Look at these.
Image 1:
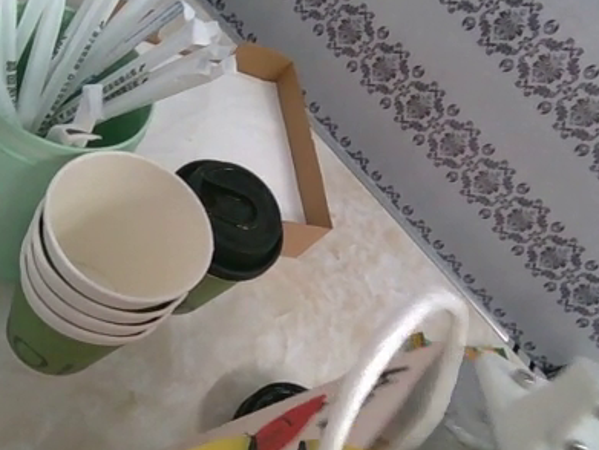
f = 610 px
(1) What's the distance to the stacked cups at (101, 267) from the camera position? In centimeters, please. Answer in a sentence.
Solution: Relative to the camera, the stacked cups at (101, 267) sit at a depth of 33.4 cm.
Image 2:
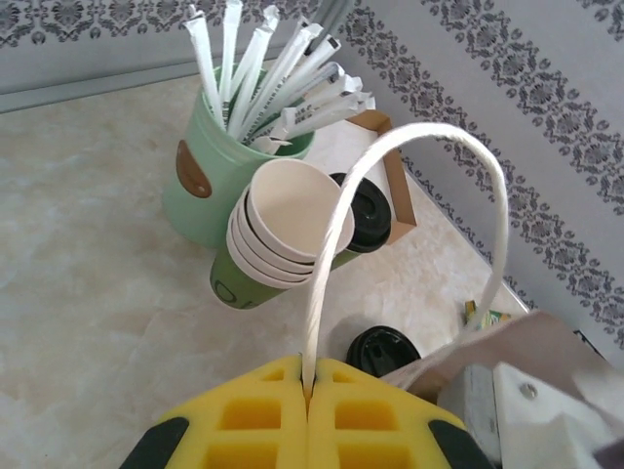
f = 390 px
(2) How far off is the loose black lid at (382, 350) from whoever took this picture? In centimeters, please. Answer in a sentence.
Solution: In camera coordinates, the loose black lid at (382, 350) has a depth of 43.0 cm.
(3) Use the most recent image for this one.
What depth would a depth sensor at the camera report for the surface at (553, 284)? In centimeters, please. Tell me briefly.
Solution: The camera depth at the surface at (553, 284) is 67.5 cm.
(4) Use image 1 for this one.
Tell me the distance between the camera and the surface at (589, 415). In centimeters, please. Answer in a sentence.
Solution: Measured from the camera, the surface at (589, 415) is 11.0 cm away.
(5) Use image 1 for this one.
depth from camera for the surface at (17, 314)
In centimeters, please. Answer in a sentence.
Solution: Along the camera's viewing axis, the surface at (17, 314) is 33.9 cm out.
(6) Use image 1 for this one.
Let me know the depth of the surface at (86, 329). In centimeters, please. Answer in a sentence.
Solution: The z-distance from the camera to the surface at (86, 329) is 30.7 cm.
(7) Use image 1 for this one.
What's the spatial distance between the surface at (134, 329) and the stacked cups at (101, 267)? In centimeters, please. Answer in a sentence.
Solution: The stacked cups at (101, 267) lie at a distance from the surface at (134, 329) of about 4.5 cm.
